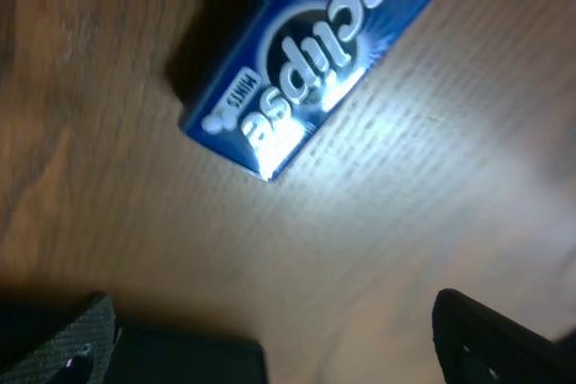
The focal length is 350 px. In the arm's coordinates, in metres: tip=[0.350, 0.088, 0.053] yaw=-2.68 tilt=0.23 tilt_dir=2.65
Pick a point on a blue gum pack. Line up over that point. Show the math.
Blue gum pack: at (313, 43)
Going straight down, the gripper lands at: (248, 184)
Offset right in the picture ~ 0.017 m
Offset up in the picture ~ 0.062 m
Picture right, in the arm's axes = (cos(yaw), sin(yaw)) = (cos(-2.68), sin(-2.68)) = (-0.895, -0.445)
Picture up, in the arm's axes = (-sin(yaw), cos(yaw)) = (0.445, -0.895)
Move = offset right * picture right + offset up * picture up = 0.017 * (-0.895, -0.445) + 0.062 * (0.445, -0.895) = (0.012, -0.063) m
New position = tip + move = (0.350, 0.088) + (0.012, -0.063) = (0.362, 0.025) m
Length of the move = sqrt(0.012**2 + (-0.063)**2) = 0.064 m
Lined up before the move (within 0.02 m)? 0.064 >= 0.02, so no
